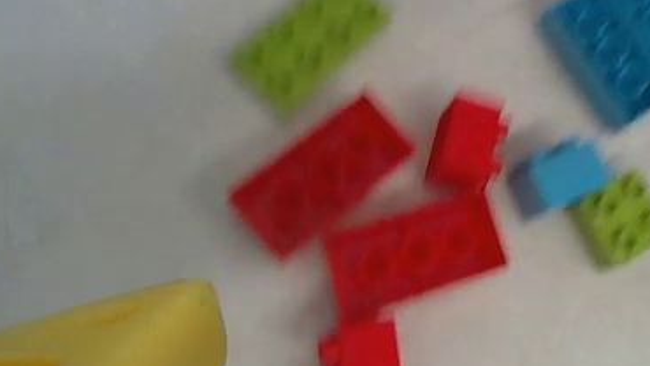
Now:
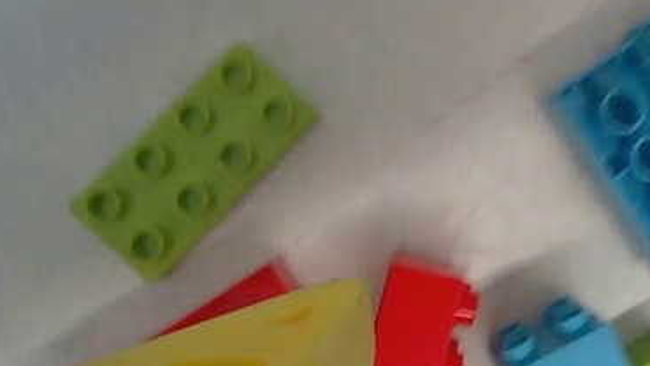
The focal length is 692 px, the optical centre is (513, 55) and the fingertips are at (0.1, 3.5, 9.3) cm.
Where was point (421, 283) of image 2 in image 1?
[473, 109]
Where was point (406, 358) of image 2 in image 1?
[464, 155]
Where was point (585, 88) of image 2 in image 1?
[567, 10]
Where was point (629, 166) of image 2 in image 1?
[596, 58]
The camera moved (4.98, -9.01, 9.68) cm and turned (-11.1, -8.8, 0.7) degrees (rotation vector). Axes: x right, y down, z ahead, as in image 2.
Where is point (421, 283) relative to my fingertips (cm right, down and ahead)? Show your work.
Same point in image 1: (473, 109)
Lens distortion: small
With the camera's turn undone = (473, 109) rotated by (11.1, 8.8, -0.7) degrees = (580, -26)
Parallax in y = -26 − 283 = -309 px
Pixels from centre = -26 − 55 = -81 px
Depth = (focal length × move down − pixels from centre × move ahead) ÷ parallax = (692 × (-9.01) − (-81) × 9.68) ÷ (-309) = (-6234.92 − (-784.08)) ÷ (-309) = -5450.84 ÷ (-309) = 17.6 cm
Right of the camera = (x − centre x) × depth ÷ focal length = (421 − 513) × 17.6 ÷ 692 = -2.3 cm
Down from the camera = (y − centre y) × depth ÷ focal length = (283 − 55) × 17.6 ÷ 692 = 5.8 cm
Offset = (right, down, depth) − fingertips = (-2.3, 5.8, 17.6) − (0.1, 3.5, 9.3) = (-2.4, 2.3, 8.3) cm
Between the fingers? no
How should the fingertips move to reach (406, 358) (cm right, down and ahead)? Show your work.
Same point in image 1: (464, 155)
Lens distortion: small
With the camera's turn undone = (464, 155) rotated by (11.1, 8.8, -0.7) degrees = (571, 20)
Parallax in y = 20 − 358 = -338 px
Pixels from centre = 20 − 55 = -35 px
Depth = (focal length × move down − pixels from centre × move ahead) ÷ parallax = (692 × (-9.01) − (-35) × 9.68) ÷ (-338) = (-6234.92 − (-338.8)) ÷ (-338) = -5896.12 ÷ (-338) = 17.4 cm
Right of the camera = (x − centre x) × depth ÷ focal length = (406 − 513) × 17.4 ÷ 692 = -2.7 cm
Down from the camera = (y − centre y) × depth ÷ focal length = (358 − 55) × 17.4 ÷ 692 = 7.6 cm
Offset = (right, down, depth) − fingertips = (-2.7, 7.6, 17.4) − (0.1, 3.5, 9.3) = (-2.8, 4.1, 8.1) cm
Between the fingers? no
